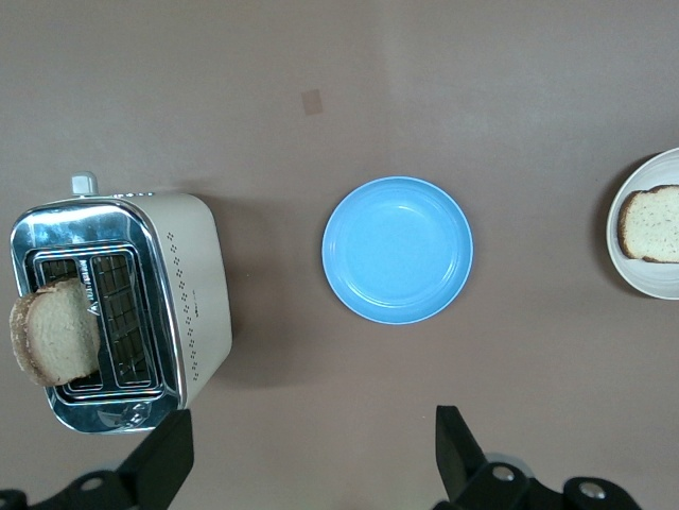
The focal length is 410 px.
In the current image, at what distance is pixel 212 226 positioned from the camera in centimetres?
54.7

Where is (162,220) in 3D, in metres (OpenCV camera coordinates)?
(-0.185, -0.040, 0.422)

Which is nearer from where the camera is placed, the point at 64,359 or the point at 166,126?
the point at 64,359

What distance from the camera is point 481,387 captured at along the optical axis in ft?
1.955

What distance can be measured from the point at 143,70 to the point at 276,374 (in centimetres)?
45.5

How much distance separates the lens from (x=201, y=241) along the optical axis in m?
0.498

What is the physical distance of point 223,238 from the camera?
573 mm

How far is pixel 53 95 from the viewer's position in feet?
1.798

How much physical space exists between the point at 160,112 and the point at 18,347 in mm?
332

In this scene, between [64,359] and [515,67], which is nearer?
[64,359]

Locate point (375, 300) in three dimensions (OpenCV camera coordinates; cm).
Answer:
(4.5, 5.6, 57.0)

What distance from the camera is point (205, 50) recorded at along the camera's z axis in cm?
52.9

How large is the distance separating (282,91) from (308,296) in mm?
277

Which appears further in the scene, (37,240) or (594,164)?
(594,164)

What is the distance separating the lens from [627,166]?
20.91 inches

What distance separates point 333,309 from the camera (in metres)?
0.585

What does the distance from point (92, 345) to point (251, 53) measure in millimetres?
396

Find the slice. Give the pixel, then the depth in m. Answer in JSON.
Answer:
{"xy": [55, 332], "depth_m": 0.392}
